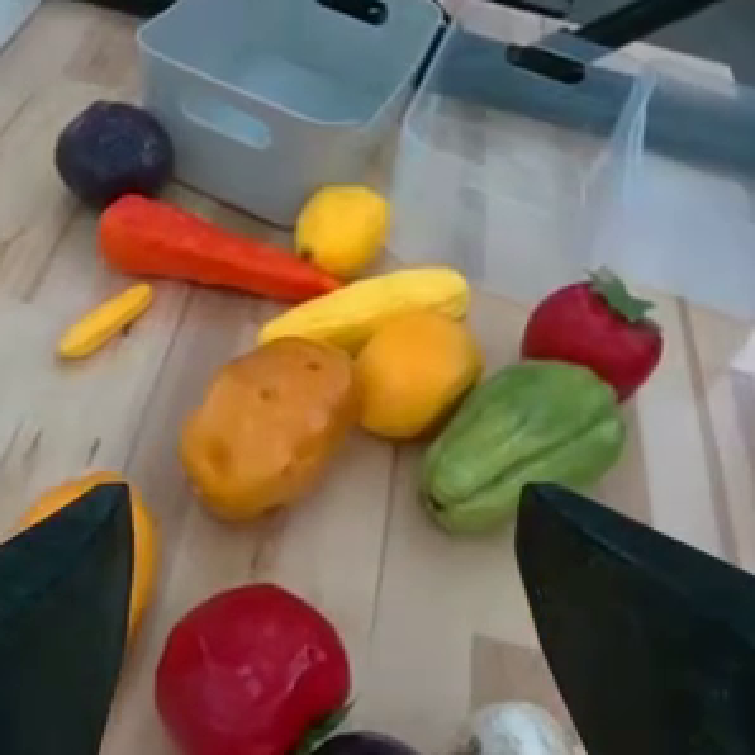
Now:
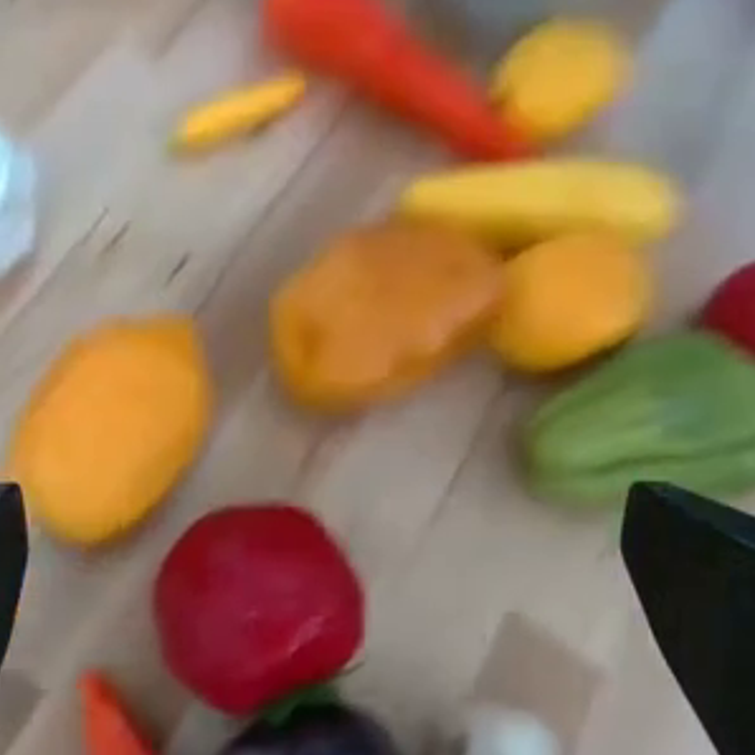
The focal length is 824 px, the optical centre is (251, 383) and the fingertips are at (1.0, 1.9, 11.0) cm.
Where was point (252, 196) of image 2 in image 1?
[138, 378]
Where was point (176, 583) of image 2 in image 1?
[174, 673]
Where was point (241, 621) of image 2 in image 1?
[239, 681]
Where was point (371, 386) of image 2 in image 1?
[282, 475]
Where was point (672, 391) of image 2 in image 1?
[519, 402]
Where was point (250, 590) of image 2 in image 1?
[239, 651]
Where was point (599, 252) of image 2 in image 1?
[423, 322]
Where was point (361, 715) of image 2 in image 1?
[377, 736]
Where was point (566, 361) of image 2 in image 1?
[431, 416]
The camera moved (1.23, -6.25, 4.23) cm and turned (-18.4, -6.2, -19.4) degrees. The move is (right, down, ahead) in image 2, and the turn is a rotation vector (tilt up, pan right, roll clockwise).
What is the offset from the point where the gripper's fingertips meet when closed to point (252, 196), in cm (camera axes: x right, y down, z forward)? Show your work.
In image 1: (138, 378)
Lens distortion: small
With the camera's turn undone = (138, 378) rotated by (18.4, 6.2, 19.4) degrees = (278, 85)
Shift in y = 85 - 196 = -111 px
Pixels from centre = 85 - 383 = -298 px
Depth = (focal length × move down - pixels from centre × move ahead) / shift = (824 × (-6.25) - (-298) × 4.23) / (-111) = (-5150 - (-1260.54)) / (-111) = -3889.46 / (-111) = 35.0 cm
Right of the camera = (x - centre x) × depth / focal length = (252 - 251) × 35.0 / 824 = 0.0 cm
Down from the camera = (y - centre y) × depth / focal length = (196 - 383) × 35.0 / 824 = -7.9 cm
Offset = (right, down, depth) - fingertips = (0.0, -7.9, 35.0) - (1.0, 1.9, 11.0) = (-1.0, -9.8, 24.0) cm
Between the fingers? no
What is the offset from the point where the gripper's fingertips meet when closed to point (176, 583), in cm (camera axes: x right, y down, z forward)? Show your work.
In image 1: (174, 673)
Lens distortion: small
With the camera's turn undone = (174, 673) rotated by (18.4, 6.2, 19.4) degrees = (221, 376)
Shift in y = 376 - 583 = -207 px
Pixels from centre = 376 - 383 = -7 px
Depth = (focal length × move down - pixels from centre × move ahead) / shift = (824 × (-6.25) - (-7) × 4.23) / (-207) = (-5150 - (-29.61)) / (-207) = -5120.39 / (-207) = 24.7 cm
Right of the camera = (x - centre x) × depth / focal length = (176 - 251) × 24.7 / 824 = -2.2 cm
Down from the camera = (y - centre y) × depth / focal length = (583 - 383) × 24.7 / 824 = 6.0 cm
Offset = (right, down, depth) - fingertips = (-2.2, 6.0, 24.7) - (1.0, 1.9, 11.0) = (-3.2, 4.1, 13.7) cm
Between the fingers? no
